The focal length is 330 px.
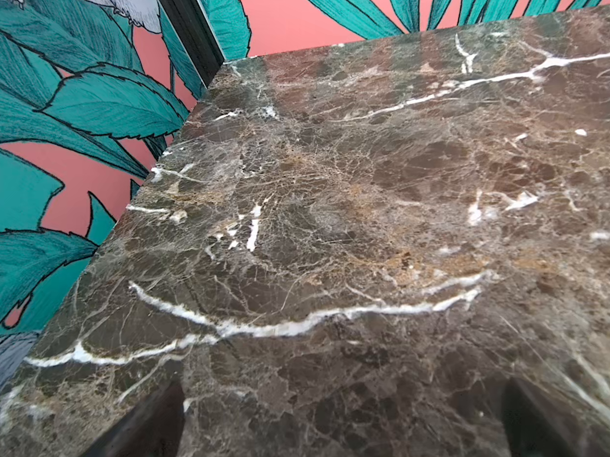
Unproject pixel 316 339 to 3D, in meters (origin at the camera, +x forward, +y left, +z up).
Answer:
(0.181, -0.007, -0.055)

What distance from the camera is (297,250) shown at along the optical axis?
218 mm

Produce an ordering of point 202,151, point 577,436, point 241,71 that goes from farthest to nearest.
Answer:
point 241,71
point 202,151
point 577,436

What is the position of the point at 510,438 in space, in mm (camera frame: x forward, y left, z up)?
(90, -58, -55)

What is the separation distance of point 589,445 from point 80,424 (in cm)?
22.8

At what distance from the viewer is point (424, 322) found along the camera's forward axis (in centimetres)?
16.7

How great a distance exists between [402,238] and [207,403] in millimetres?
135

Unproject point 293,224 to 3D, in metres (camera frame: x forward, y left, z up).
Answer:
(0.232, 0.007, 0.003)

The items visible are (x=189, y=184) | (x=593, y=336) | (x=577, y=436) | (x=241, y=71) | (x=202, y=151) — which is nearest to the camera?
(x=577, y=436)

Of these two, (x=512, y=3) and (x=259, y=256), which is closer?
(x=259, y=256)

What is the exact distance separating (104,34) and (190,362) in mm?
313

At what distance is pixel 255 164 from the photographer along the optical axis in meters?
0.285

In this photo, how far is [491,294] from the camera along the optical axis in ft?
0.537

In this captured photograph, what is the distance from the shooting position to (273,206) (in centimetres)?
24.9

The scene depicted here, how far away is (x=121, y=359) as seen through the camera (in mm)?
212

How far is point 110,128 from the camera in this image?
343 millimetres

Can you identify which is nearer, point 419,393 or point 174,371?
point 419,393

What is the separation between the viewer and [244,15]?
1.332 ft

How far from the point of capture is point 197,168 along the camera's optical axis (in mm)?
305

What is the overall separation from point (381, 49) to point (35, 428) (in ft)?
1.270

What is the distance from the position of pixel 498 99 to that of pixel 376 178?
12.0 cm

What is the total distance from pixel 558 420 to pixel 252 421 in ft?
0.443

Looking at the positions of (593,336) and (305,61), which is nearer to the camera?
(593,336)
